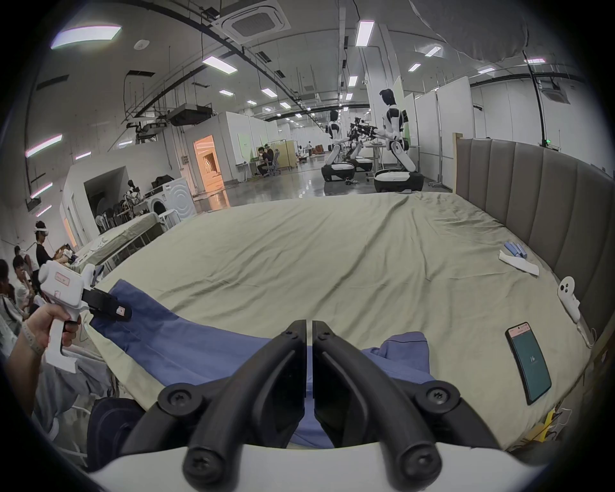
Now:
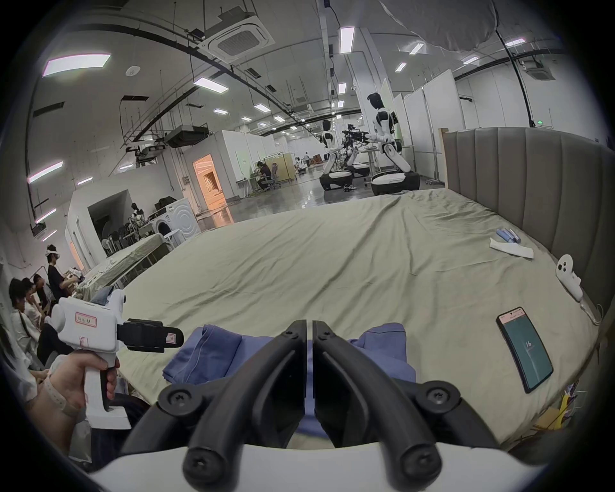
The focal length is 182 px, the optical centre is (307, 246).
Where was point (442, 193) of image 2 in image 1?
[450, 197]
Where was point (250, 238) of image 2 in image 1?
[251, 224]
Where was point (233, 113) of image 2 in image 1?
[239, 96]
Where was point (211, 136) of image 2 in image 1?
[215, 117]
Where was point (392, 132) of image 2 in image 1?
[401, 130]
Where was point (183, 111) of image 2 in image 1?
[188, 90]
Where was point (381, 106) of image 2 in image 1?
[393, 103]
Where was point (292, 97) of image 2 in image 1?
[301, 85]
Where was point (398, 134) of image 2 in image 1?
[406, 133]
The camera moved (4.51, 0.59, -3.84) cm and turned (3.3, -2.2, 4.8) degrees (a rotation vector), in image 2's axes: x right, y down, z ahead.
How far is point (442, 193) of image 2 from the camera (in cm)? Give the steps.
In image 1: (450, 197)
Lens distortion: too large to triangulate
Estimated depth ~ 80.9 cm
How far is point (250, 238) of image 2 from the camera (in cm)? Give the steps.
In image 1: (251, 224)
Lens distortion: small
Without the rotation = (251, 224) rotated by (-3.3, 2.2, -4.8) degrees = (258, 239)
Disparity in x = 258 - 250 = 8 px, too small to triangulate
Estimated depth ~ 86.1 cm
